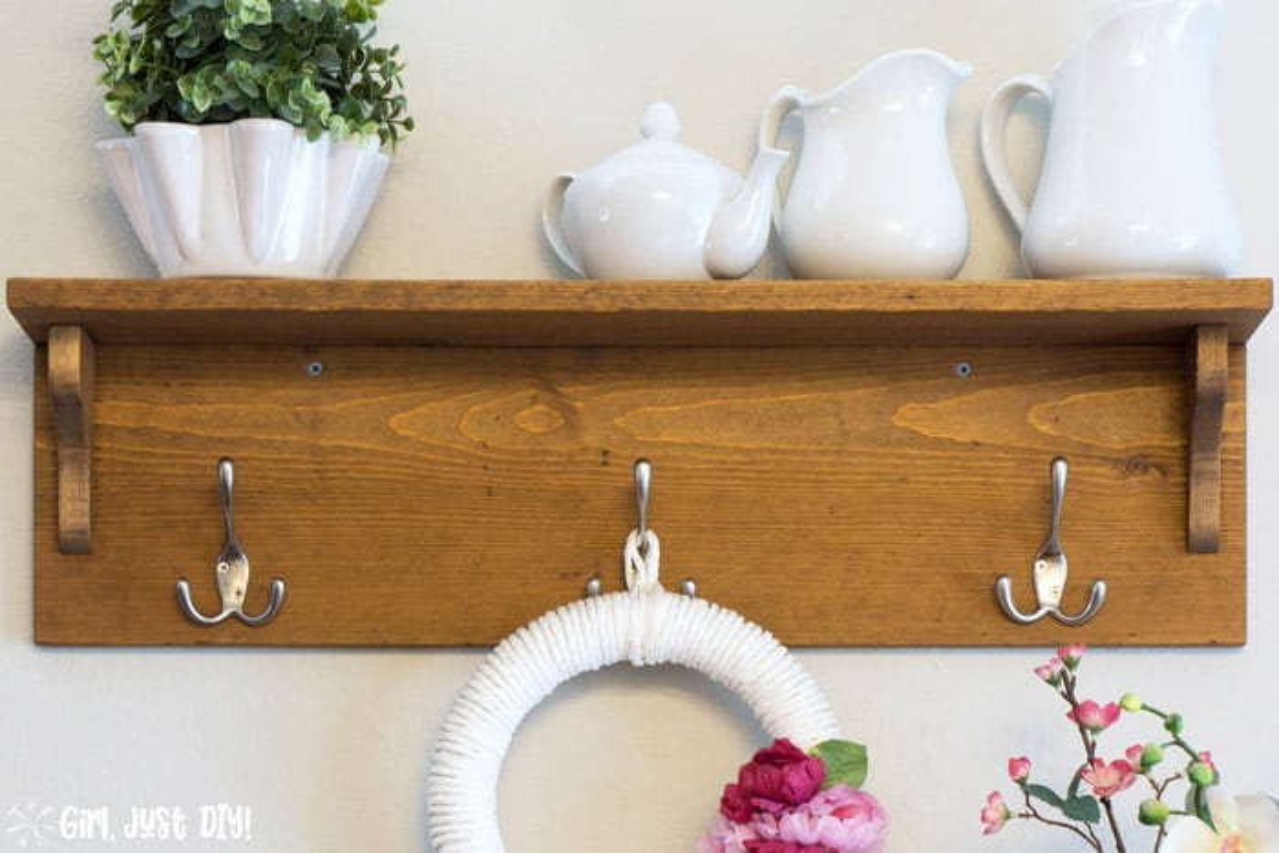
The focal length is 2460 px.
For the white ceramic pitcher at (x=874, y=174), the width is 0.4 feet.
The white teapot has a width of 0.5 feet.
Lengthwise, the wooden shelf comes in at around 2.5 feet.
